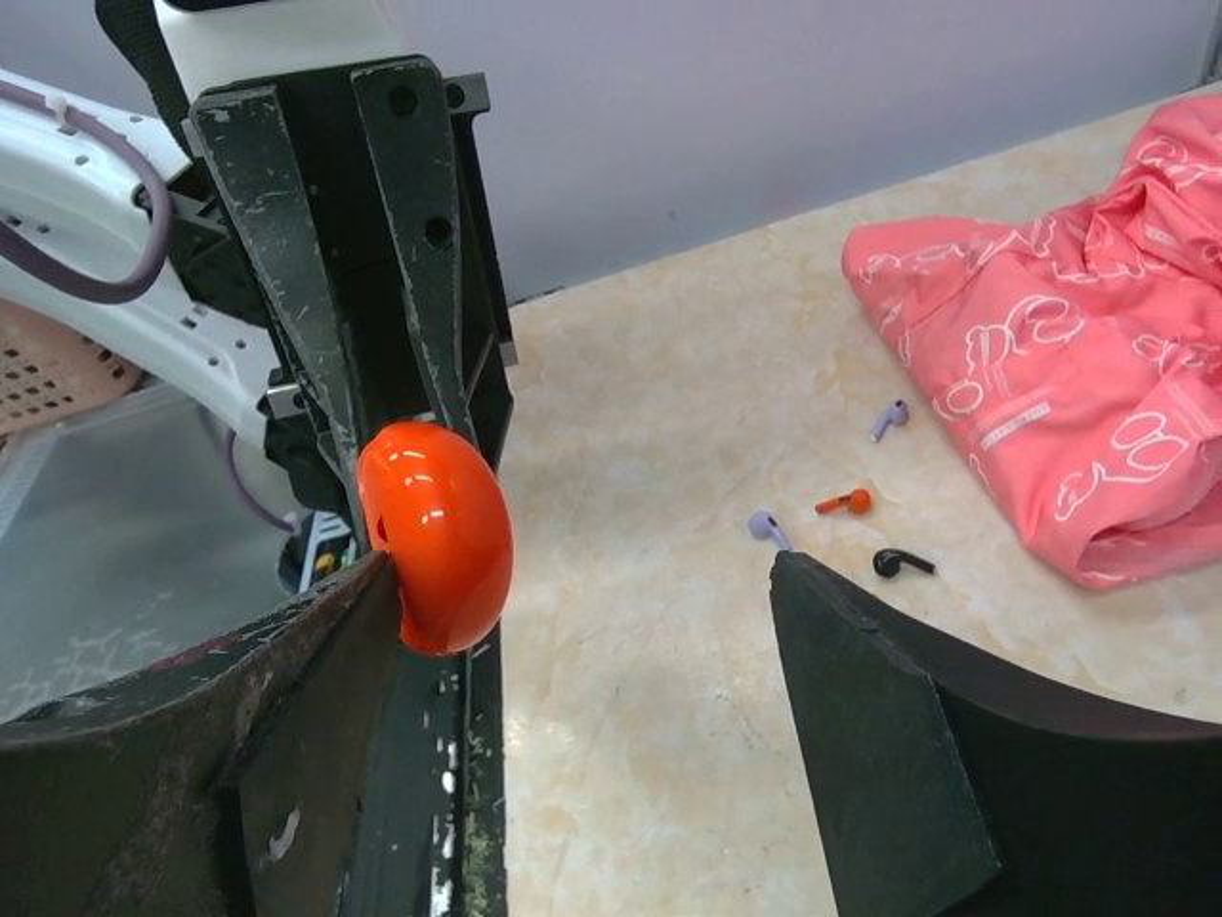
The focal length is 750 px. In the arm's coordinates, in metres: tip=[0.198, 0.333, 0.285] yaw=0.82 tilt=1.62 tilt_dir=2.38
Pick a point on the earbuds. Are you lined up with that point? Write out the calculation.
Earbuds: at (842, 501)
Going straight down, the gripper lands at: (744, 896)
Gap right in the image ≈ 0.088 m
Gap up in the image ≈ 0.208 m
Image right, in the arm's axes = (cos(yaw), sin(yaw)) = (cos(0.82), sin(0.82)) = (0.682, 0.731)
Image up, in the arm's axes = (-sin(yaw), cos(yaw)) = (-0.731, 0.682)
Move = gap right × image right + gap up × image up = 0.088 × (0.682, 0.731) + 0.208 × (-0.731, 0.682) = (-0.092, 0.206) m
New position = tip + move = (0.198, 0.333) + (-0.092, 0.206) = (0.106, 0.539) m
Distance to move = √((-0.092)² + 0.206²) = 0.226 m
Lined up (within 0.02 m)? 0.226 ≥ 0.02, so no
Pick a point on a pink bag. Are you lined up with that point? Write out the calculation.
Pink bag: at (1070, 363)
Going straight down, the gripper lands at: (744, 896)
Gap right in the image ≈ 0.211 m
Gap up in the image ≈ 0.220 m
Image right, in the arm's axes = (cos(yaw), sin(yaw)) = (cos(0.82), sin(0.82)) = (0.682, 0.731)
Image up, in the arm's axes = (-sin(yaw), cos(yaw)) = (-0.731, 0.682)
Move = gap right × image right + gap up × image up = 0.211 × (0.682, 0.731) + 0.220 × (-0.731, 0.682) = (-0.017, 0.304) m
New position = tip + move = (0.198, 0.333) + (-0.017, 0.304) = (0.181, 0.637) m
Distance to move = √((-0.017)² + 0.304²) = 0.304 m
Lined up (within 0.02 m)? 0.304 ≥ 0.02, so no
